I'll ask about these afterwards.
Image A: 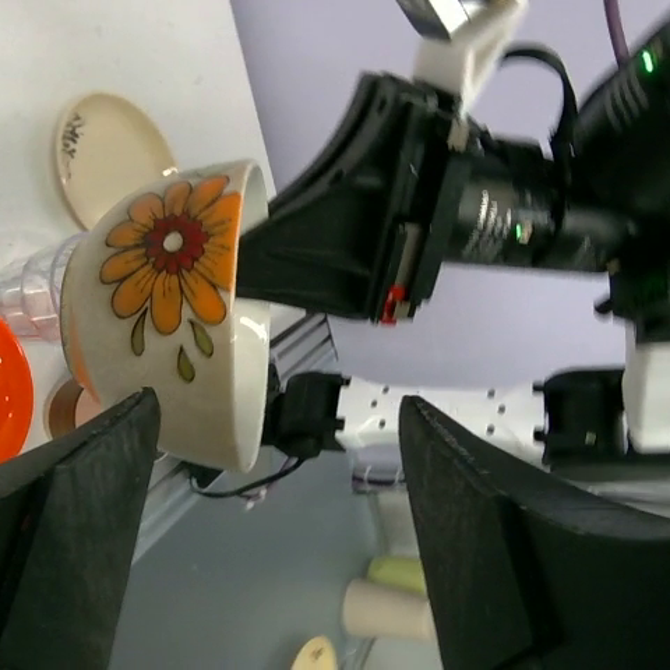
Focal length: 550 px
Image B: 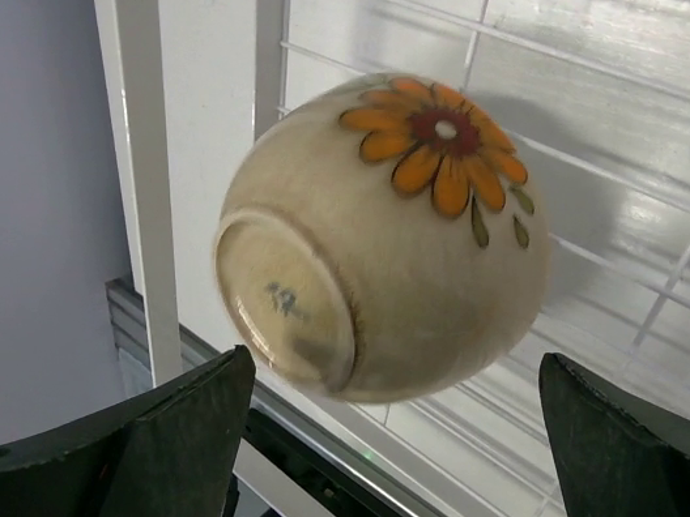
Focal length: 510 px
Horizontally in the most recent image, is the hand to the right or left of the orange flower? left
